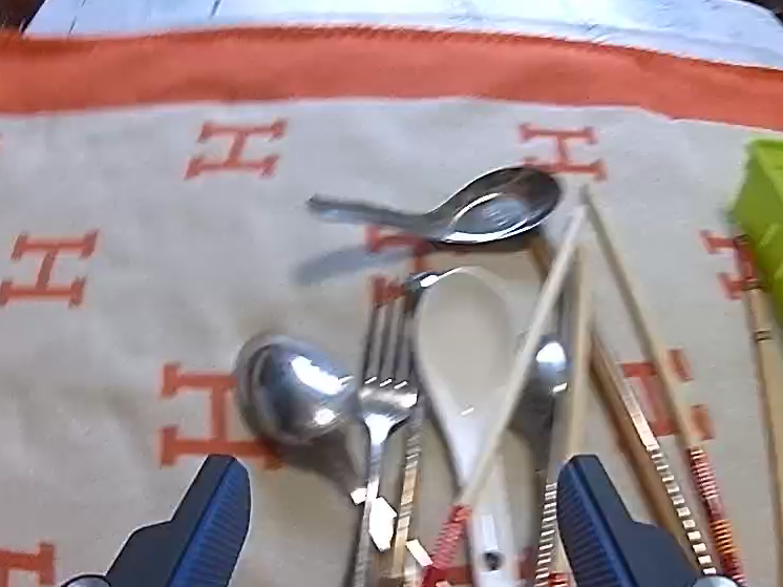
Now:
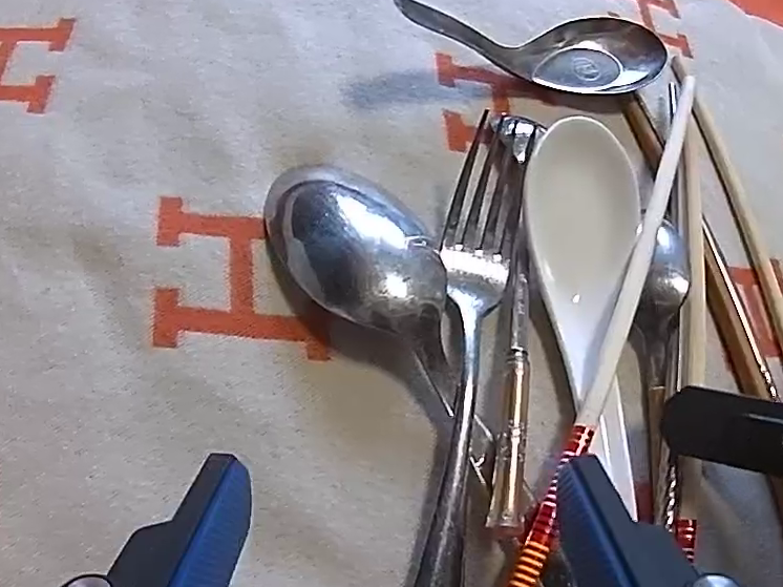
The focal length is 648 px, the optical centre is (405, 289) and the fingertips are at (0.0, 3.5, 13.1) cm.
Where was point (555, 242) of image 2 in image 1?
[447, 369]
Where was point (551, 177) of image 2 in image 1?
[441, 321]
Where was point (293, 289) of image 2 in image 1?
[255, 422]
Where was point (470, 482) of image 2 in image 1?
[374, 549]
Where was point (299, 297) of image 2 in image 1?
[259, 427]
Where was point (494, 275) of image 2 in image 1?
[401, 399]
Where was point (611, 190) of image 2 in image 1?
[495, 321]
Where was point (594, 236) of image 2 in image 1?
[483, 360]
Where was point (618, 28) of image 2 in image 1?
[517, 177]
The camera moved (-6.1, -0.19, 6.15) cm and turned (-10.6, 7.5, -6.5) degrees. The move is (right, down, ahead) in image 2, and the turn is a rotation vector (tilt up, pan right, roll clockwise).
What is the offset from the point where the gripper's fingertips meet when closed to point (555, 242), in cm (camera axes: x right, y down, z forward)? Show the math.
In image 1: (447, 369)
Lens distortion: small
Corrected for the turn = (447, 369) rotated by (10.6, -7.5, 6.5) degrees = (360, 248)
Shift in x = 360 - 555 = -195 px
Pixels from centre = 360 - 405 = -45 px
Depth = (focal length · move right - pixels from centre · move ahead) / shift = (648 · (-6.1) - (-45) · 6.15) / (-195) = (-3952.8 - (-276.75)) / (-195) = -3676.05 / (-195) = 18.9 cm
Right of the camera = (x - centre x) · depth / focal length = (555 - 405) · 18.9 / 648 = 4.4 cm
Down from the camera = (y - centre y) · depth / focal length = (242 - 289) · 18.9 / 648 = -1.4 cm
Offset = (right, down, depth) - fingertips = (4.4, -1.4, 18.9) - (0.0, 3.5, 13.1) = (4.4, -4.9, 5.8) cm
Would closing now pinch that exact spot? no
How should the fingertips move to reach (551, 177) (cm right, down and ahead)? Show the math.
In image 1: (441, 321)
Lens distortion: small
Corrected for the turn = (441, 321) rotated by (10.6, -7.5, 6.5) degrees = (359, 200)
Shift in x = 359 - 551 = -192 px
Pixels from centre = 359 - 405 = -46 px
Depth = (focal length · move right - pixels from centre · move ahead) / shift = (648 · (-6.1) - (-46) · 6.15) / (-192) = (-3952.8 - (-282.9)) / (-192) = -3669.9 / (-192) = 19.1 cm
Right of the camera = (x - centre x) · depth / focal length = (551 - 405) · 19.1 / 648 = 4.3 cm
Down from the camera = (y - centre y) · depth / focal length = (177 - 289) · 19.1 / 648 = -3.3 cm
Offset = (right, down, depth) - fingertips = (4.3, -3.3, 19.1) - (0.0, 3.5, 13.1) = (4.3, -6.8, 6.0) cm
Would closing now pinch that exact spot? no
